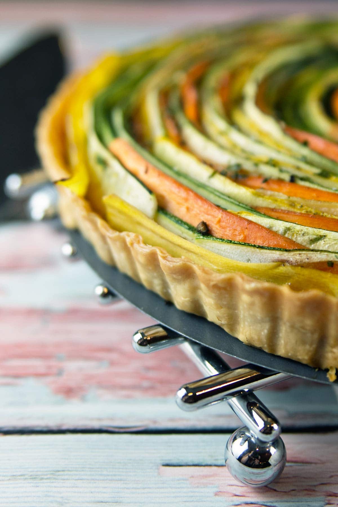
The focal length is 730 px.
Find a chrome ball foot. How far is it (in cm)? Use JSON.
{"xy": [254, 458], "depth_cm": 22.9}
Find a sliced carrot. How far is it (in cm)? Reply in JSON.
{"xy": [196, 203], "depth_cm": 26.3}
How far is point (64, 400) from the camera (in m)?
0.28
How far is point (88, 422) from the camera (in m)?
0.27
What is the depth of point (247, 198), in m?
0.27
